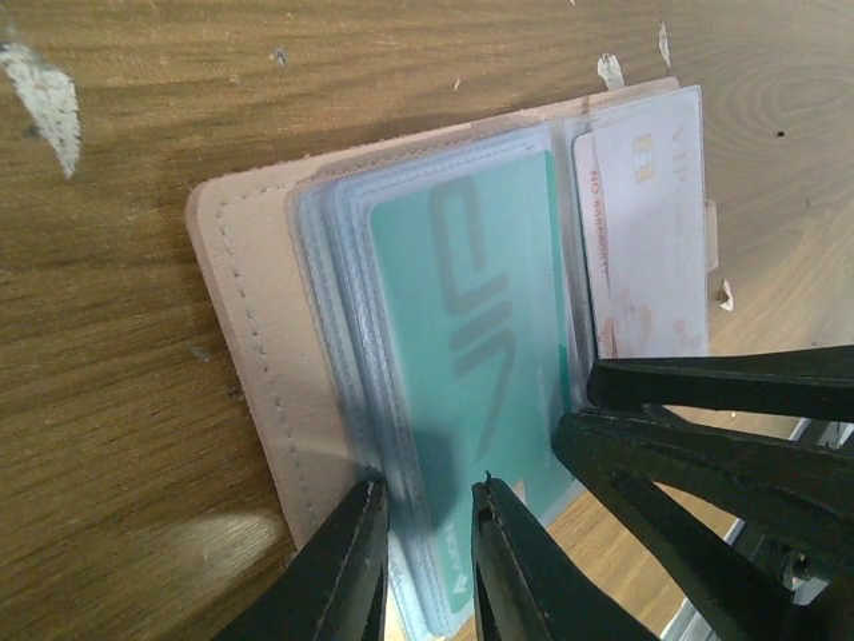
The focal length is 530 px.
Advance the TCP 0.01 meters along its approach direction: would it remain short of the teal card near [467, 247]? (yes/no)

yes

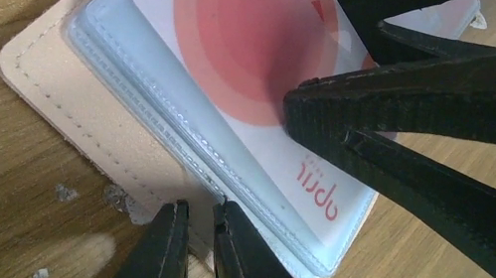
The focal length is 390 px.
Advance the TCP 0.014 meters along its approach direction: would it remain short of the red-marked card near [242, 4]? (yes/no)

yes

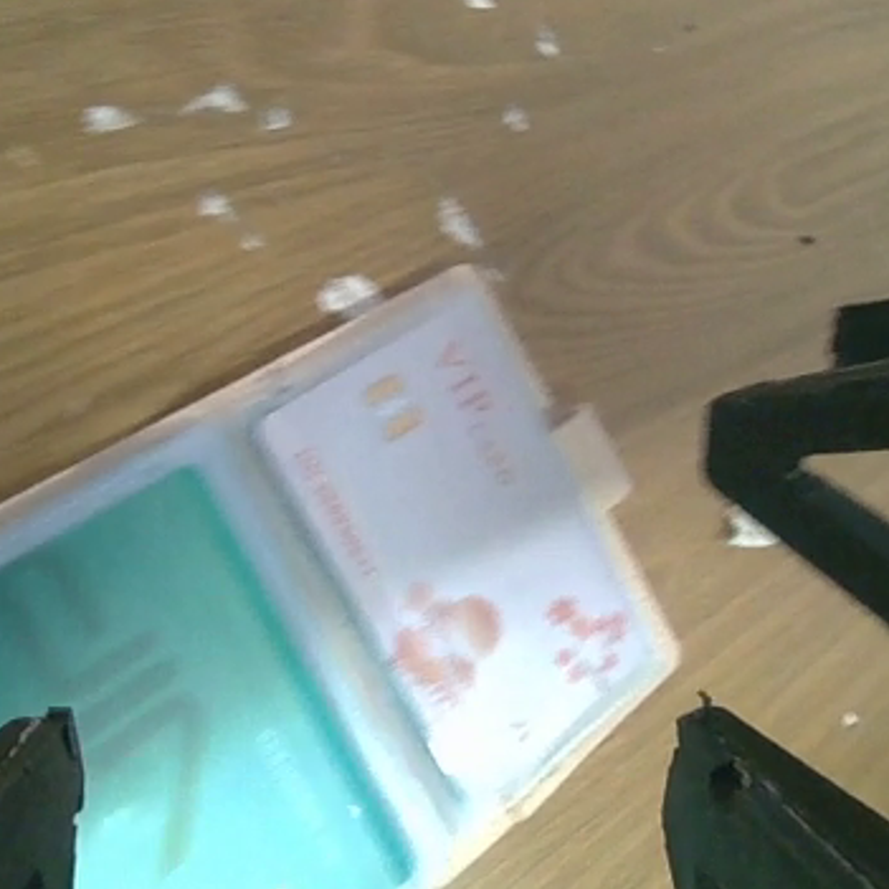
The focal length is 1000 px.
Advance the TCP 0.058 meters along its approach direction: would it remain short of the white card near [421, 464]? (yes/no)

yes

